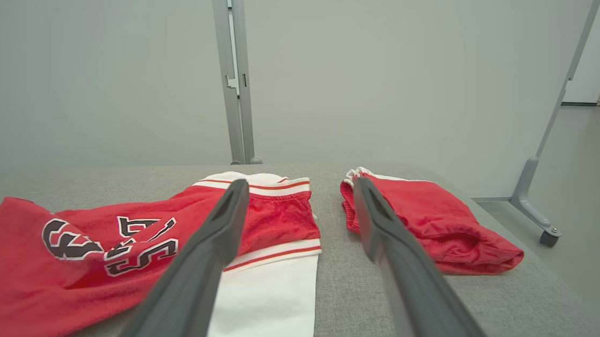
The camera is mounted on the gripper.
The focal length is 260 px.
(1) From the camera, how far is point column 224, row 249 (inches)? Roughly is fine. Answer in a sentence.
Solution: From the viewpoint of this photo, point column 224, row 249 is 3 in away.
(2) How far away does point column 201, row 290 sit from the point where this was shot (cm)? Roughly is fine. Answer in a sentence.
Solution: In camera coordinates, point column 201, row 290 has a depth of 6 cm.
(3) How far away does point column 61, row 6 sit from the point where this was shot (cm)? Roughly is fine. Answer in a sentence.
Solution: Along the camera's viewing axis, point column 61, row 6 is 62 cm out.
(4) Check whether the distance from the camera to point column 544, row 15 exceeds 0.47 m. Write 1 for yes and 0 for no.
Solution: 1
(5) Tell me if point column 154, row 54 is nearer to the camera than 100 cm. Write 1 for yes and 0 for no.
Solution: 1
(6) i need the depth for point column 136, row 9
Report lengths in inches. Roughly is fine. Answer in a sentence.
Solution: The camera is separated from point column 136, row 9 by 25 in.
